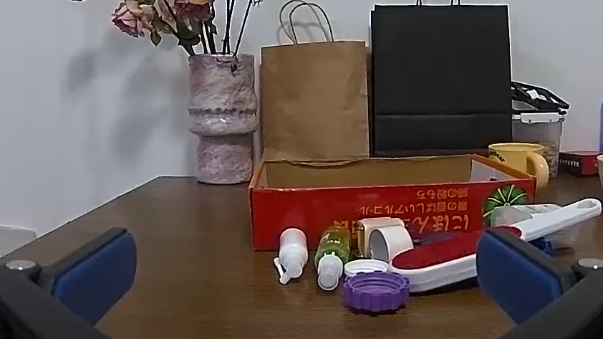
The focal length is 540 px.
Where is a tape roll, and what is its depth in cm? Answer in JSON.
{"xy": [388, 241], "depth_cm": 47.3}
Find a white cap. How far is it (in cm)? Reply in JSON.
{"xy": [329, 267], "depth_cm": 44.6}
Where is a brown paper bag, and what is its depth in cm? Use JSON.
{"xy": [312, 86], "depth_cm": 99.0}
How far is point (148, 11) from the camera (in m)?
0.88
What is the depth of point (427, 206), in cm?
56.1
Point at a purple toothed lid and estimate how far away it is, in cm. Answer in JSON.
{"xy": [376, 293], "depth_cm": 39.0}
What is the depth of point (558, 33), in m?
1.01
